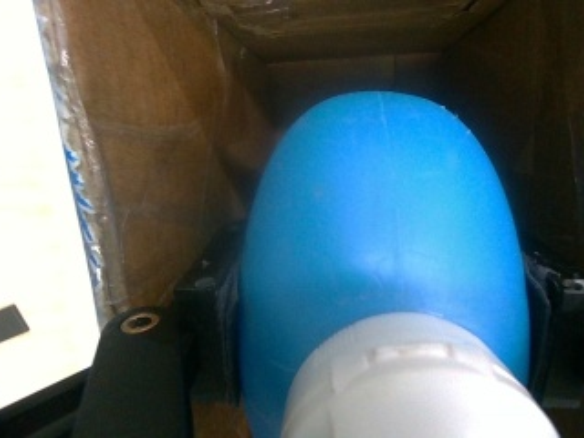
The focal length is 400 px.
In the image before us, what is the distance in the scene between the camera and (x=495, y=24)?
12.7cm

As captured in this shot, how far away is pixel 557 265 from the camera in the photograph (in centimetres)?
7.2

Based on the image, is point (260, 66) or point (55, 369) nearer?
point (260, 66)

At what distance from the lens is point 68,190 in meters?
0.257

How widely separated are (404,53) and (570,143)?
12.7cm

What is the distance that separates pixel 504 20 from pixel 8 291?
12.71 inches

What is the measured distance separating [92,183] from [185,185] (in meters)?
0.033

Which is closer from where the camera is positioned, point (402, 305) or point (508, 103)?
point (402, 305)

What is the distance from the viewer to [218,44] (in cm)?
12.5

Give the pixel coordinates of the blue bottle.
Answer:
(382, 238)

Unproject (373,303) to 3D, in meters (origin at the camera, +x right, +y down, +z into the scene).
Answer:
(0.014, 0.015, 0.068)

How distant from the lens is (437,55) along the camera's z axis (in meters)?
0.195

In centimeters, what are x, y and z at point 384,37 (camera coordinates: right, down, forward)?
(3.9, -7.7, 16.5)

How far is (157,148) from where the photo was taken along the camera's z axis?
0.284 feet

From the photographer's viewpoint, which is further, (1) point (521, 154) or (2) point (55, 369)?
(2) point (55, 369)

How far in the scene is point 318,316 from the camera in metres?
0.071

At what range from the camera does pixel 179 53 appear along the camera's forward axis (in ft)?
0.322

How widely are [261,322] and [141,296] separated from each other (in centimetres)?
2.3
